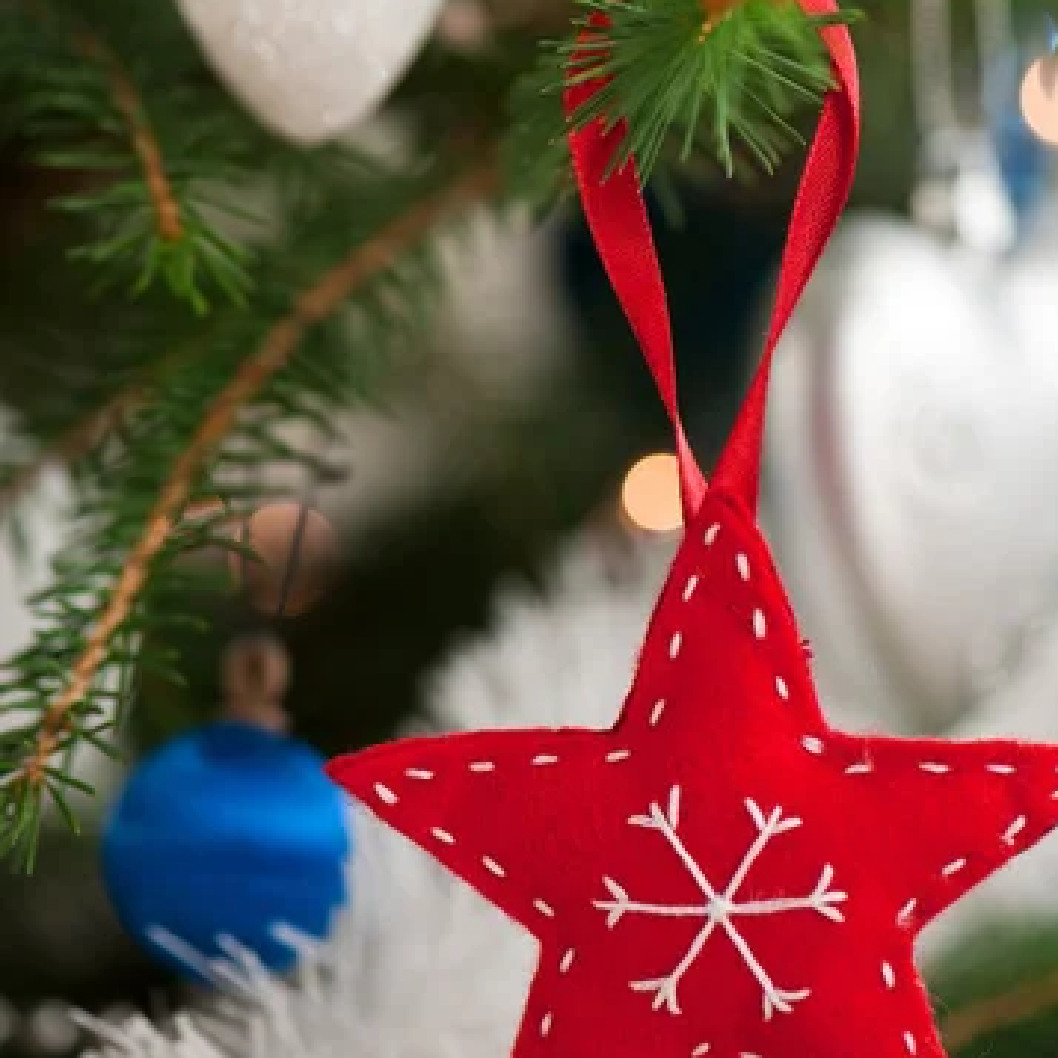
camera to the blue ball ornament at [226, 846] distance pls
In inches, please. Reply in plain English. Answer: The z-distance from the camera to the blue ball ornament at [226, 846] is 15.2 in.
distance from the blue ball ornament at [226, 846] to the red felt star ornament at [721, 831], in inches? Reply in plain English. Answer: distance from the blue ball ornament at [226, 846] to the red felt star ornament at [721, 831] is roughly 3.4 in
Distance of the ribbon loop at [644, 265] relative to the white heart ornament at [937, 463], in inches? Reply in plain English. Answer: The white heart ornament at [937, 463] and the ribbon loop at [644, 265] sit about 5.2 in from each other.
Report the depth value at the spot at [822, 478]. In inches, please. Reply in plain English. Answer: In camera coordinates, the spot at [822, 478] has a depth of 17.9 in.
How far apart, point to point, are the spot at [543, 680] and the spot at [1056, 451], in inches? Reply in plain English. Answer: The Euclidean distance from the spot at [543, 680] to the spot at [1056, 451] measures 3.8 in.
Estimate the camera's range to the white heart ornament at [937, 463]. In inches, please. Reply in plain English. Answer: From the lens, the white heart ornament at [937, 463] is about 18.0 in away.
